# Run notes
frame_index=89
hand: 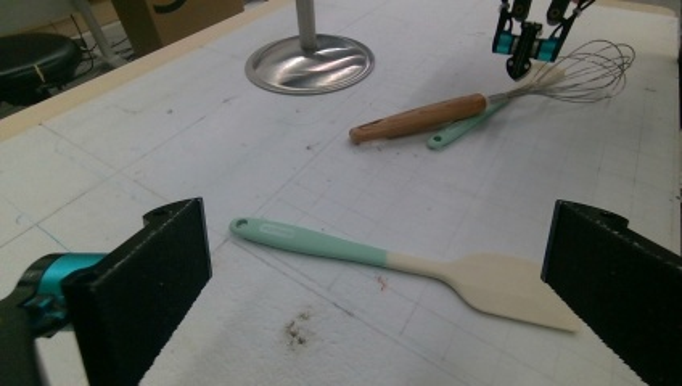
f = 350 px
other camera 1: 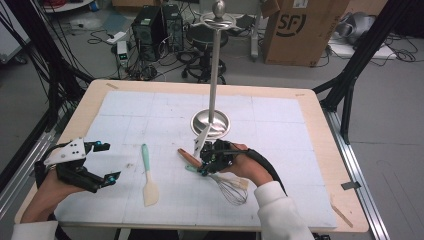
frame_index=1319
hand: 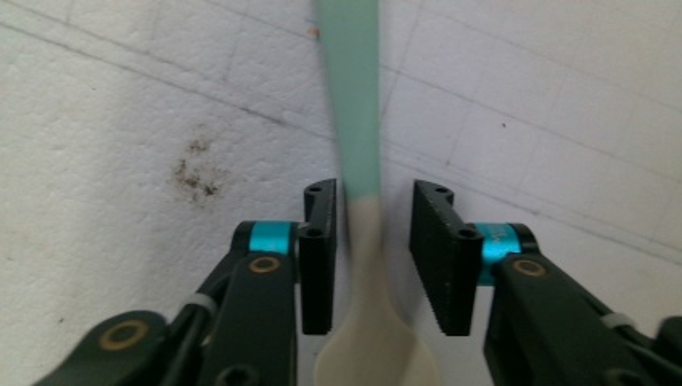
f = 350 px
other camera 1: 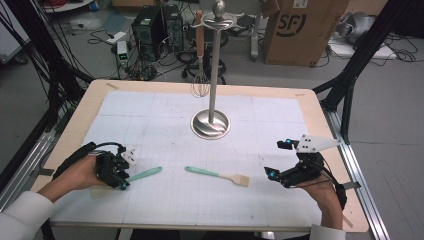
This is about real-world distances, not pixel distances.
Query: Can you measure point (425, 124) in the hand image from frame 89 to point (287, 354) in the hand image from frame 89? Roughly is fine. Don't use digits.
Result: Two hundred eight millimetres.
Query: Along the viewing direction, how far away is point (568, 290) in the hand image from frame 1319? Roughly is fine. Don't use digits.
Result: Sixty-one millimetres.
